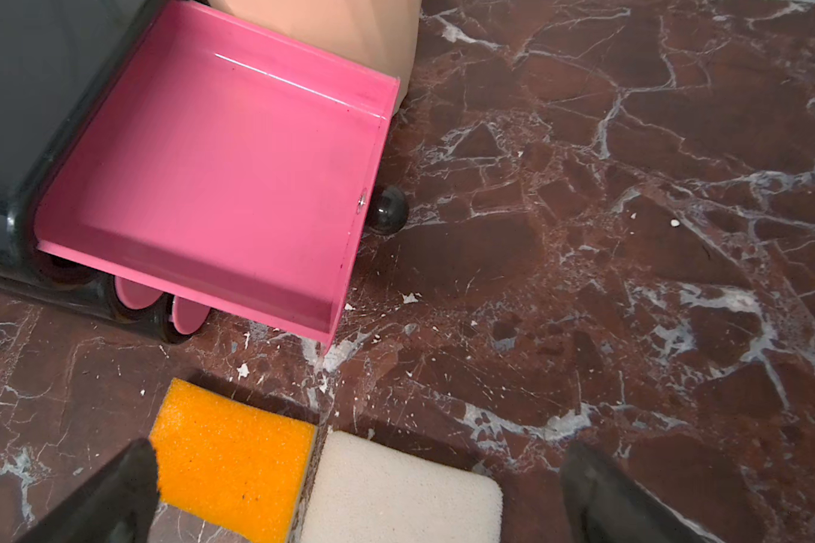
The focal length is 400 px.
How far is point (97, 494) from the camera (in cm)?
7.6
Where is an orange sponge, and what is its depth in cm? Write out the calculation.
Position in the image: (233, 452)
Edge pixels: (151, 440), (300, 491)
Span in pixels = sqrt((300 - 151)**2 + (491 - 440)**2) = 157 px
Real span ~ 11.2 cm
Depth = focal length * real span / span in pixels = 400 * 11.2 / 157 = 28.5 cm
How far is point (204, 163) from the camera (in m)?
0.24
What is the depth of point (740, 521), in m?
0.24
